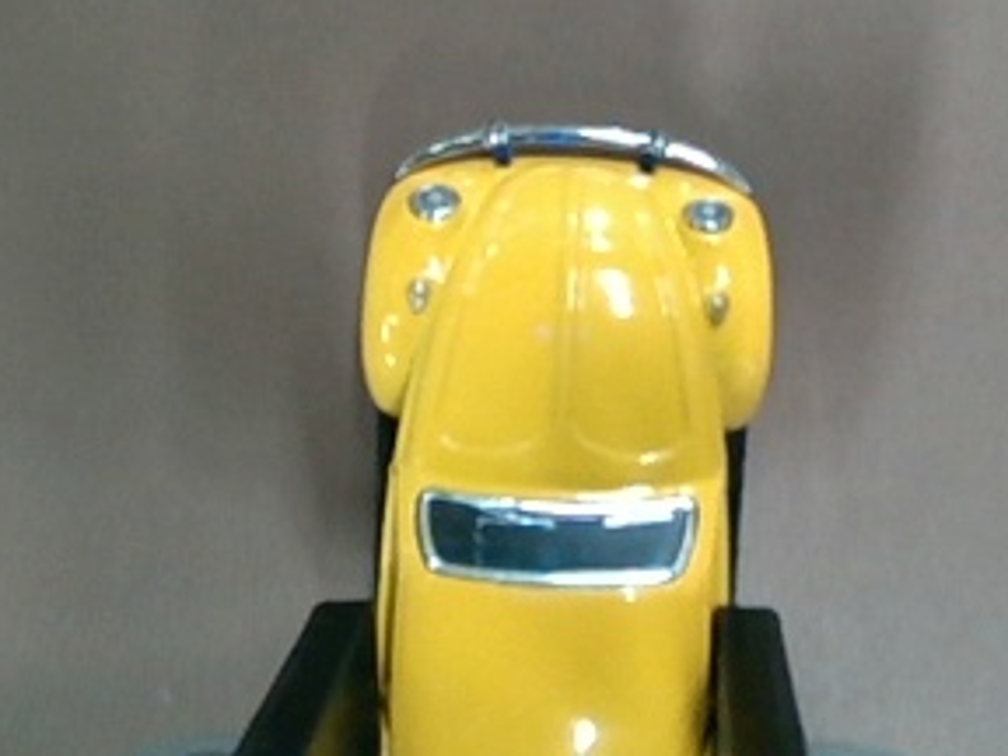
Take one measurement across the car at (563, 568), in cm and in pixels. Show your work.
True size ≈ 3.8 cm
Endpoints: (379, 568), (733, 568)
Size in pixels = 733 - 379 = 354 px
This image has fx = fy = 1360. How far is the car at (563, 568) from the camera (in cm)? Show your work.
Distance = focal length × true size / size in pixels = 1360 × 3.8 / 354 = 14.6 cm
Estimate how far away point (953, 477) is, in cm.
17.5
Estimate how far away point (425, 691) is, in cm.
14.2
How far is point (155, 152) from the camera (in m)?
0.163
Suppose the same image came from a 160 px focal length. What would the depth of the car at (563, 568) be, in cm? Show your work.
Distance = focal length × true size / size in pixels = 160 × 3.8 / 354 = 1.7 cm
